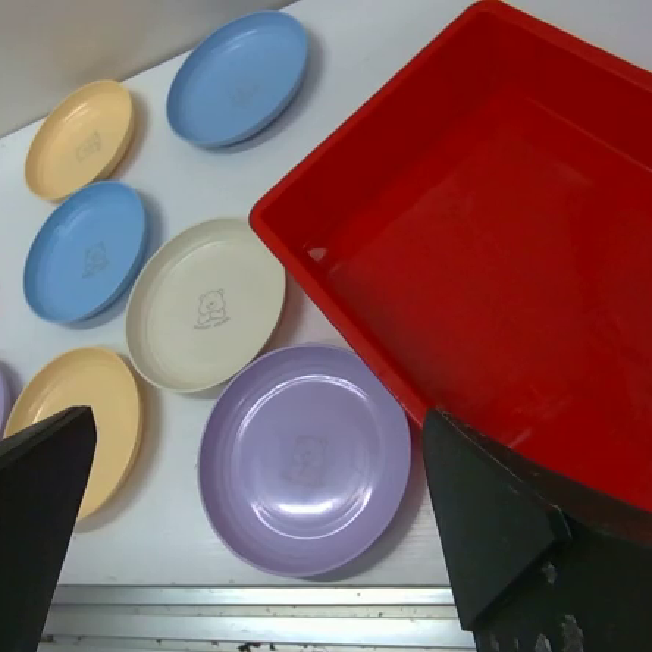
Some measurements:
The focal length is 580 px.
- What lateral offset do the fingertips have to make up to be aligned with the lilac plate located at 304,451? Report lengths in millimetres. Digits only. Positive means right.
= +29
- If the hand keeps moving straight where it points, how far until the fingertips are level with the lilac plate located at 304,451? Report lengths in millimetres. Digits only.
= 179
